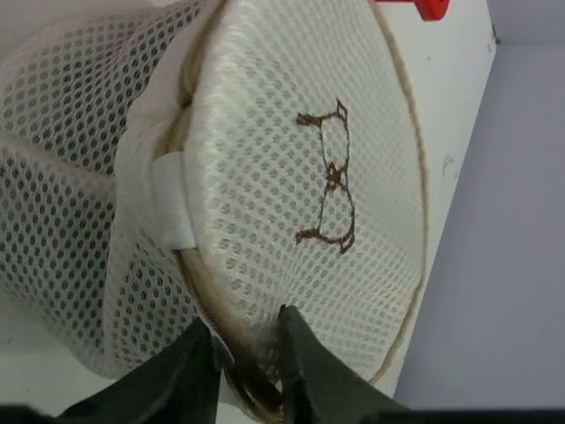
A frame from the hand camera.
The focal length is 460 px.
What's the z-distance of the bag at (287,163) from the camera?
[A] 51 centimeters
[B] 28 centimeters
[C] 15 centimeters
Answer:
C
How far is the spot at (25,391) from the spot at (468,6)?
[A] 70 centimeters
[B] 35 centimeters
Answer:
A
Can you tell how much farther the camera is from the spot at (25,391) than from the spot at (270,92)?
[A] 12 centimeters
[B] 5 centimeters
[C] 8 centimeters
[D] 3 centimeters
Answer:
C
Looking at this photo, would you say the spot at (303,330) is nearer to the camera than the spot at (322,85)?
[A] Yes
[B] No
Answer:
A
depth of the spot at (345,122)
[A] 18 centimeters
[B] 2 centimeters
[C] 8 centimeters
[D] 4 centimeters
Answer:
A
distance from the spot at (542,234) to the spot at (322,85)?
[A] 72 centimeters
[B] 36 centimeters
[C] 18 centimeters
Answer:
A
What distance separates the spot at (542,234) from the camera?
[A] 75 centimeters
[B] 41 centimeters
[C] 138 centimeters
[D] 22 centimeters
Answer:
A
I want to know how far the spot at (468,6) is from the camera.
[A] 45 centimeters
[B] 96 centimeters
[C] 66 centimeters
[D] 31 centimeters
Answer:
C
